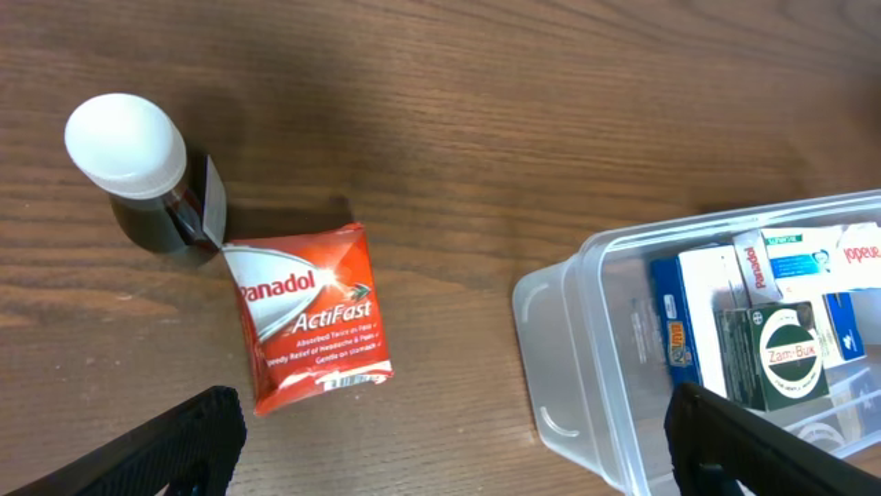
depth check: moving the white cap @ (127,156) to the red Panadol ActiFast box @ (306,320), does it go closer to the camera or farther from it?
Farther.
Along the image's horizontal axis, which side of the white cap @ (127,156) do the jaws fall on?
Right.
If we moved the red Panadol ActiFast box @ (306,320) instead of the camera, which way sideways would it need to go to be horizontally centred in the photo?
Right.
Up or down: which image direction moves the gripper toward the white cap @ (127,156)?
Up.
